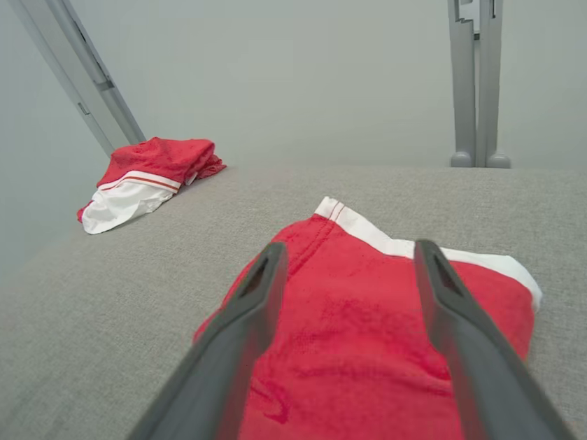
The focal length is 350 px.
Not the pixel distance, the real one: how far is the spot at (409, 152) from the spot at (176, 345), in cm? 59.7 centimeters
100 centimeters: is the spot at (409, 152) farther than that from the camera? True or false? False
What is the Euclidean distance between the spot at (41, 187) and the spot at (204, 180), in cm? 70.5 centimeters
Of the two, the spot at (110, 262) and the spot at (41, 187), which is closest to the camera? The spot at (110, 262)
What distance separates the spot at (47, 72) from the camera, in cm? 99.5 centimeters
